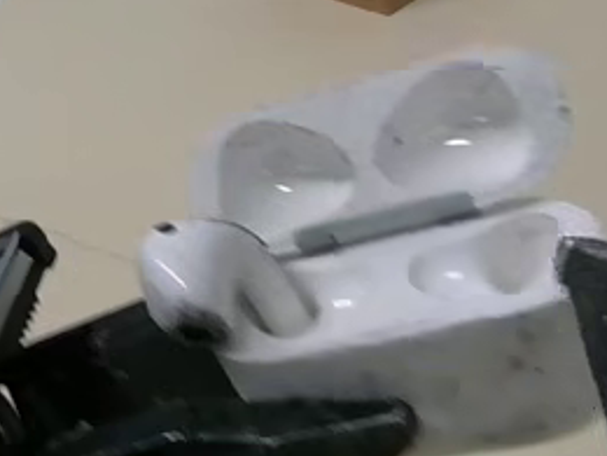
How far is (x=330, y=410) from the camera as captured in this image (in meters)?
0.118

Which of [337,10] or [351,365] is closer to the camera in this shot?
[351,365]

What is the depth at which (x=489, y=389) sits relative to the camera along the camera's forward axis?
11.7 centimetres

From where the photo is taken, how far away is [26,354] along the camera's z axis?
0.537 feet

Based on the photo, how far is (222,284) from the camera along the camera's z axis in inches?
4.58

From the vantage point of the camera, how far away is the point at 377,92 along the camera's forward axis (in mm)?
125

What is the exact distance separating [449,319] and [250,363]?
0.084 feet

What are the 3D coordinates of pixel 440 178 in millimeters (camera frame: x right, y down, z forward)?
(18, -7, 127)

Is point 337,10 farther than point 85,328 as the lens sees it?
Yes

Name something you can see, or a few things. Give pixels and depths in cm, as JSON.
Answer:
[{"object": "earbud case", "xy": [428, 300], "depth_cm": 11.8}]

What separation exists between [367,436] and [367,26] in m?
0.479

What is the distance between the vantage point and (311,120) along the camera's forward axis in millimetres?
129

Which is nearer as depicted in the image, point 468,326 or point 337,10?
point 468,326

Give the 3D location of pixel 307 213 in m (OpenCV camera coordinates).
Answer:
(0.000, -0.002, 0.131)

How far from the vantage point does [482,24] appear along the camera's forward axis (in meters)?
0.539

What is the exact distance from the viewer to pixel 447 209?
127mm
